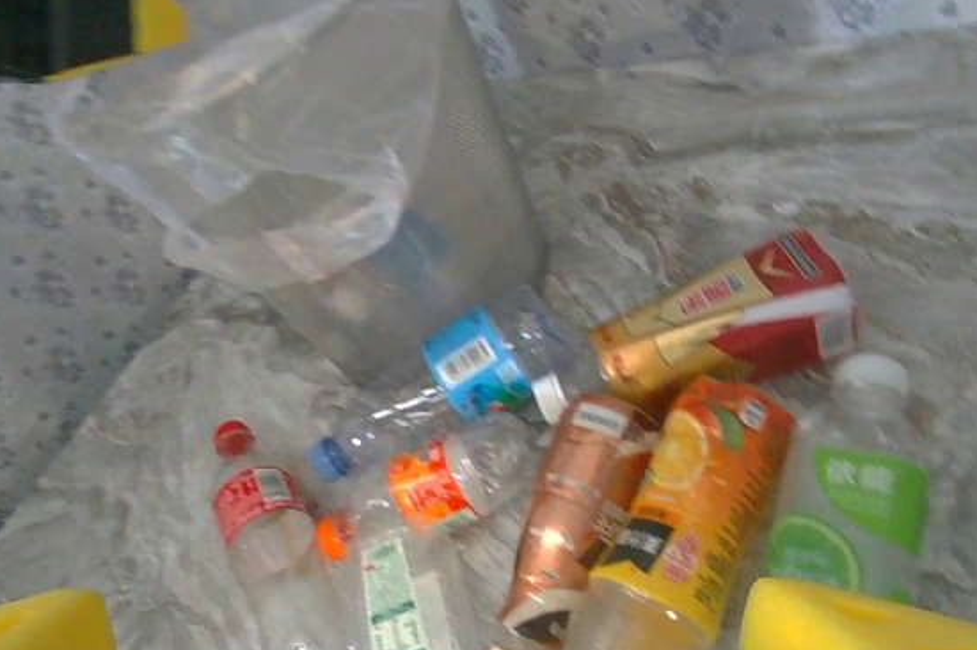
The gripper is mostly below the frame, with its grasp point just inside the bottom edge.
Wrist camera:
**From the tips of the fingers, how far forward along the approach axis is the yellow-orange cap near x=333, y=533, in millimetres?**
293 mm

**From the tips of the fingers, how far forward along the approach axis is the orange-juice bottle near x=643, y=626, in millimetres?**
164 mm

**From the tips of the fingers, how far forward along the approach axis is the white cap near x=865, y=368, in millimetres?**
252 mm

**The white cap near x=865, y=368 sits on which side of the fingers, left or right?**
right

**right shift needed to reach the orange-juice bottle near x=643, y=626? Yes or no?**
yes

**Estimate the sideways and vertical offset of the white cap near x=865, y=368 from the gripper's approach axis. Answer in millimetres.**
right by 233 mm, down by 87 mm

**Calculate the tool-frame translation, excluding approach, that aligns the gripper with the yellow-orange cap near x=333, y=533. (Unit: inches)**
left by 2.2 in, down by 9.0 in

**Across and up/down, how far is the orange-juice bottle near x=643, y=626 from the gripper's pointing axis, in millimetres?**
right by 102 mm, down by 175 mm

